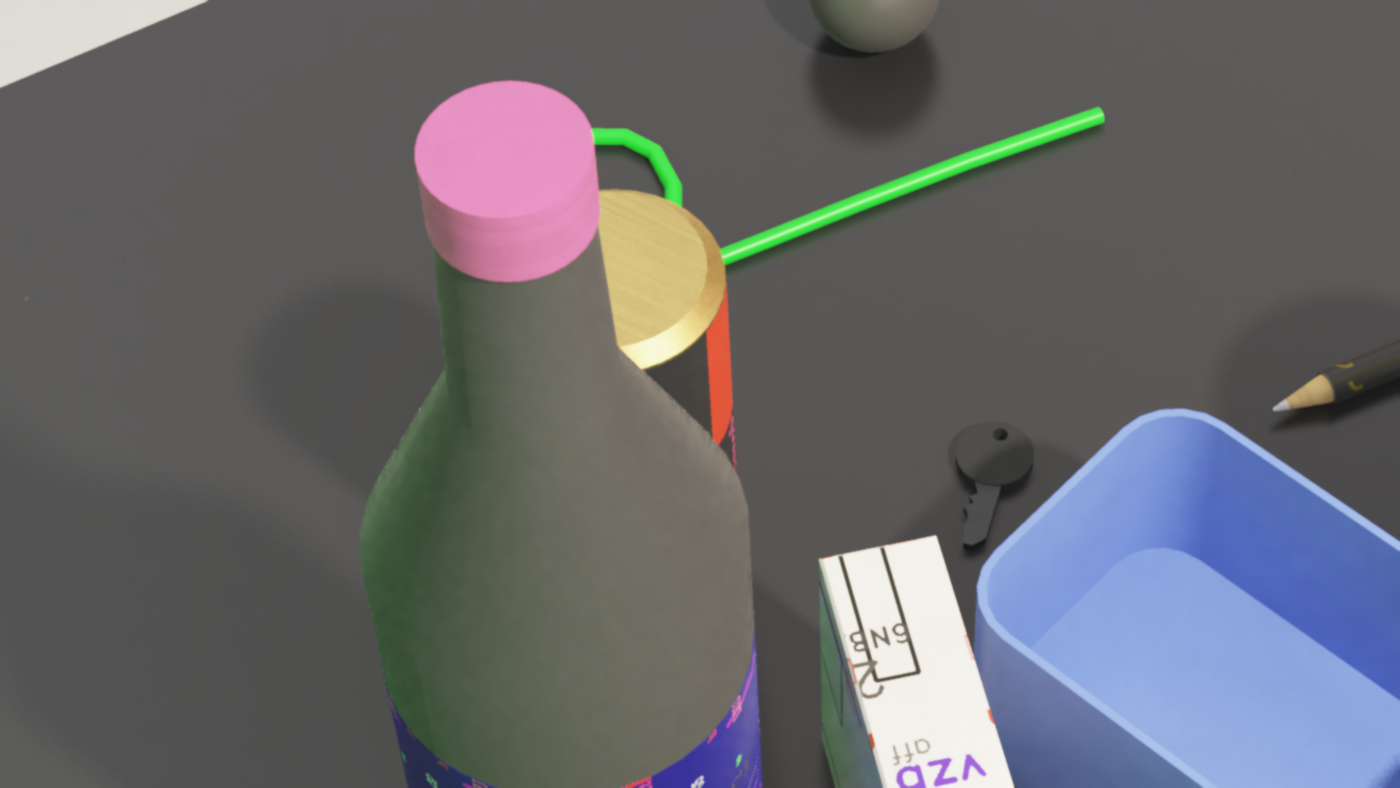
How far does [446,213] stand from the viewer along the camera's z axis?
0.561 metres

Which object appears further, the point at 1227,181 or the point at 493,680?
the point at 1227,181

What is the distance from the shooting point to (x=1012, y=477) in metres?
0.884

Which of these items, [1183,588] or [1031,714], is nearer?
[1031,714]

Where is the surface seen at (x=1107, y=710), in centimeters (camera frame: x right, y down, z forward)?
(9.3, 7.2, 77.5)

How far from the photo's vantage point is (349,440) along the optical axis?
0.904 metres

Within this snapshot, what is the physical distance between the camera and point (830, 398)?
90.6 centimetres

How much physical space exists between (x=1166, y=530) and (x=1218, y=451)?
0.138 feet

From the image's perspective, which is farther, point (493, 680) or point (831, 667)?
point (831, 667)

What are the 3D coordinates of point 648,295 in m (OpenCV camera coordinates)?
(-0.012, -0.022, 0.758)

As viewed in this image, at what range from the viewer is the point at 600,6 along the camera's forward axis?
0.993 metres

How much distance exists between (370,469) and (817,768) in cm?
14.9

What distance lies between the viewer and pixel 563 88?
0.975m

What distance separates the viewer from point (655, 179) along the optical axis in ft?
3.128

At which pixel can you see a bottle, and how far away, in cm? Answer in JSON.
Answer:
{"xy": [552, 500], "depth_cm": 61.4}

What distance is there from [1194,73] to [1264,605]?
0.183 metres

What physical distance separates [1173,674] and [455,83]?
0.918 ft

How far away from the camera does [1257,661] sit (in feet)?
2.784
